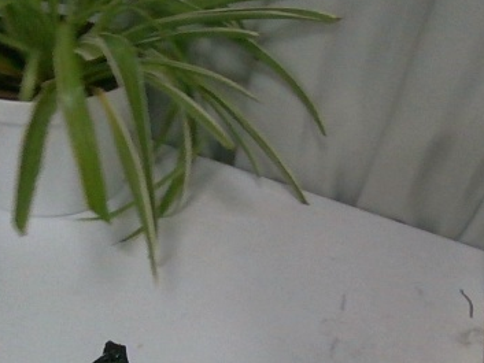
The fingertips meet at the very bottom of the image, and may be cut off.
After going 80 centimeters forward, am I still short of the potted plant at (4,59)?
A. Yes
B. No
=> B
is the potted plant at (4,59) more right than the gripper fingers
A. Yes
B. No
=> B
